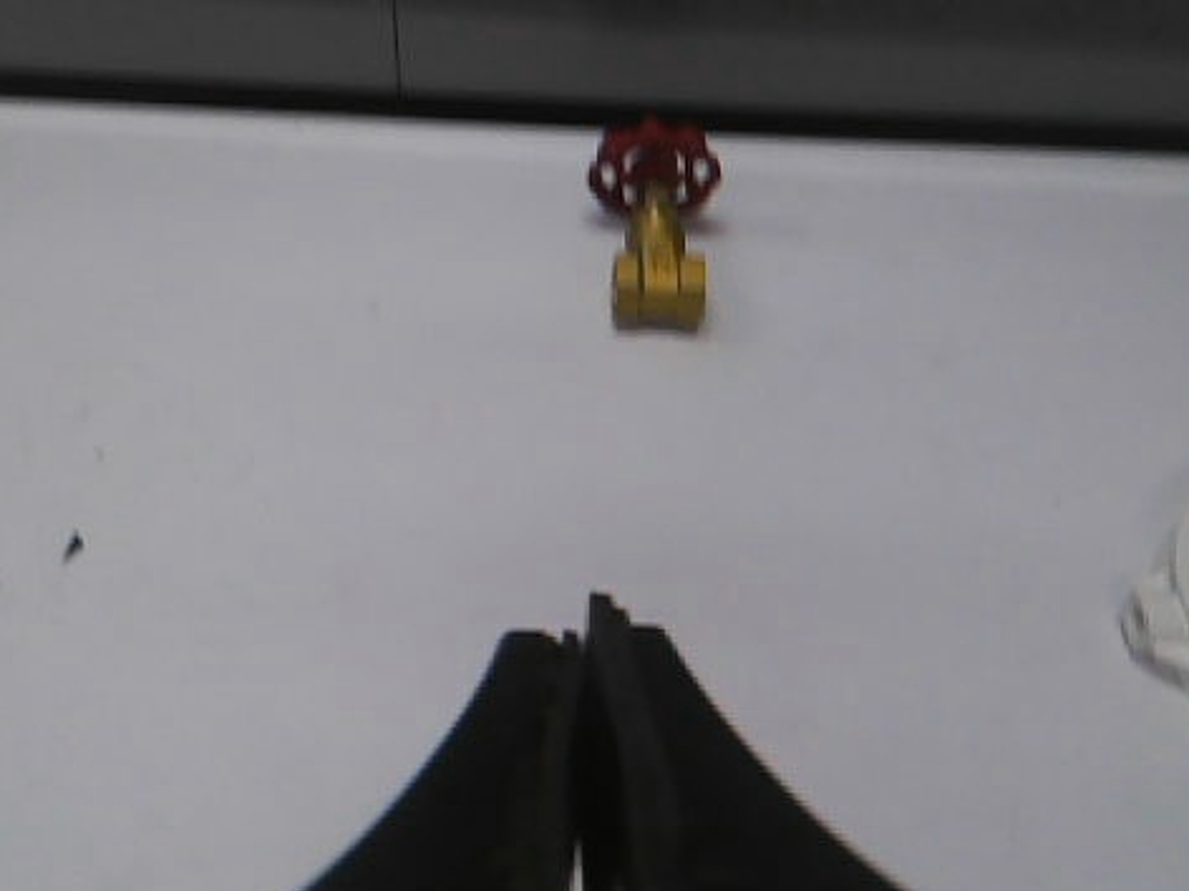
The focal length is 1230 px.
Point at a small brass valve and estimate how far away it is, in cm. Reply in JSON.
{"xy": [658, 169], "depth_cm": 48.4}
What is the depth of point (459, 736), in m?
0.100
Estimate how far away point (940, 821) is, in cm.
34.0
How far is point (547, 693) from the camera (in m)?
0.108
